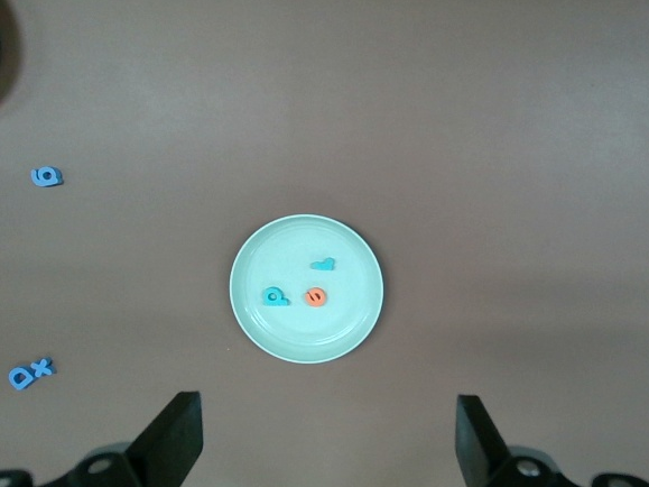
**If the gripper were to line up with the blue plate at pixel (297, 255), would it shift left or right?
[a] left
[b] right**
a

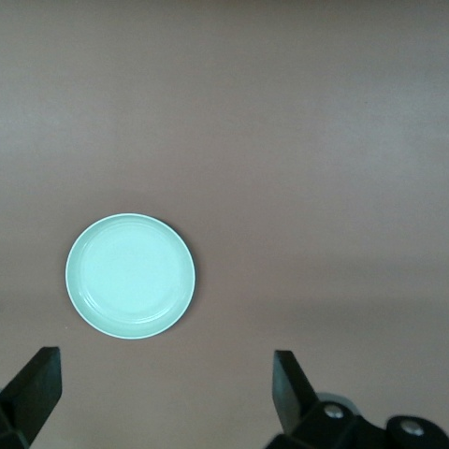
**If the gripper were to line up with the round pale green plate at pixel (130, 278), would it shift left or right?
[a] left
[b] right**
a

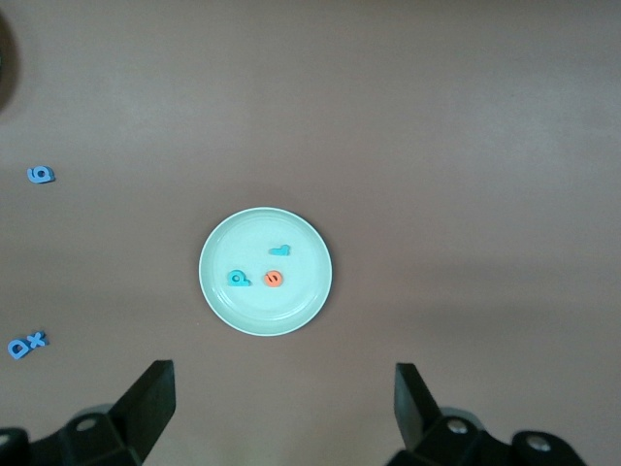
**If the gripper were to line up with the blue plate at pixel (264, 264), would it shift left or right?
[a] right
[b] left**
b

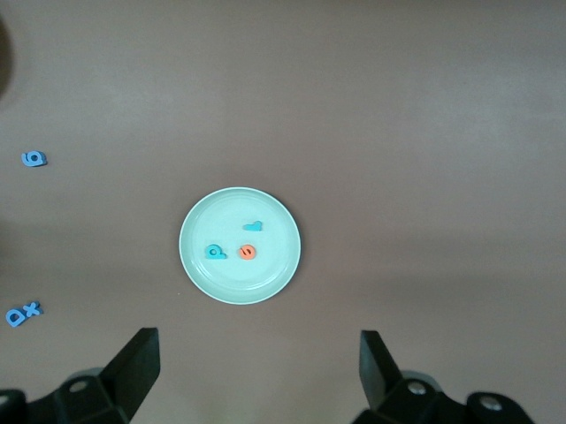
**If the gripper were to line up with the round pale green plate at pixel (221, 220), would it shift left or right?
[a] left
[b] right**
a

